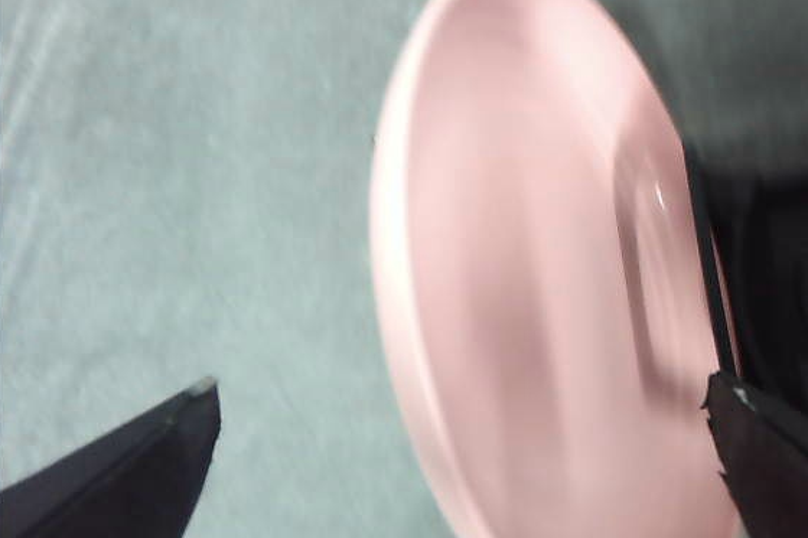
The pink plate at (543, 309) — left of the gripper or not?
no
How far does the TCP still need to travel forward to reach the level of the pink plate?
88 millimetres or so.
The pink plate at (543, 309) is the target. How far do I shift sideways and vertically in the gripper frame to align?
Shift 25 millimetres to the right and 26 millimetres down.
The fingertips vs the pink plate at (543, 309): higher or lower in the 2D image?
The fingertips are lower in the 2D image.
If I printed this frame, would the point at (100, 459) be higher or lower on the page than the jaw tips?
The point at (100, 459) is lower in the frame.
